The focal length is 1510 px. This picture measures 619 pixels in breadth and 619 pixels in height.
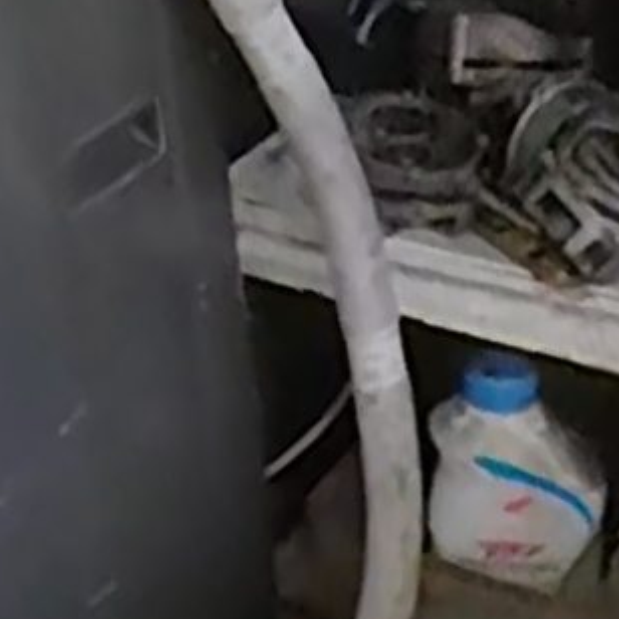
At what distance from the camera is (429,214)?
944mm

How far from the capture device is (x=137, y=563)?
0.94m

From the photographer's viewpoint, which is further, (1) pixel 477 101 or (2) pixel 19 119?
(1) pixel 477 101

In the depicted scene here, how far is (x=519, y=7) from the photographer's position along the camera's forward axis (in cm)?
95.6

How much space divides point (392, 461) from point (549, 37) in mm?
283

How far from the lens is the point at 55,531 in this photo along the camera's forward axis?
85.3cm

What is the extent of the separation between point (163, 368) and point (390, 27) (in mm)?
308

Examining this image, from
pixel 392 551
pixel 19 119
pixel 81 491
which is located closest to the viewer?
pixel 19 119

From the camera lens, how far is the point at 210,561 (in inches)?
40.56

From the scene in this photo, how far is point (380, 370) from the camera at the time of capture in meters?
0.93

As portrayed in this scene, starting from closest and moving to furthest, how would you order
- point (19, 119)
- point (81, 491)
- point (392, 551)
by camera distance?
point (19, 119)
point (81, 491)
point (392, 551)

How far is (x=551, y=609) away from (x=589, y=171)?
31.5cm

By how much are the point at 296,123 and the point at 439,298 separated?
0.16 meters

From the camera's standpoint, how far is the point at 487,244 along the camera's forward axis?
3.141ft

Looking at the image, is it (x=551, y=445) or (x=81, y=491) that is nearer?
(x=81, y=491)

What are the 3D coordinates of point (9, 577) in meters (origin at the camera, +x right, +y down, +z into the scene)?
(-0.163, 0.145, 0.824)

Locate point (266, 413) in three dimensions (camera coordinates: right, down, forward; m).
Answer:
(-0.032, 0.074, 1.101)

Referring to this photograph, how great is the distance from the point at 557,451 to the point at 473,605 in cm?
12.4

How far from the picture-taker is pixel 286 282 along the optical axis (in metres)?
1.01

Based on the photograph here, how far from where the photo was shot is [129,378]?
88.8cm

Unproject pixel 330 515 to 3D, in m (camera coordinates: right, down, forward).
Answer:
(0.014, 0.144, 1.084)

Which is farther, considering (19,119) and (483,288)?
(483,288)

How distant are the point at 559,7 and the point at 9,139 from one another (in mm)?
373
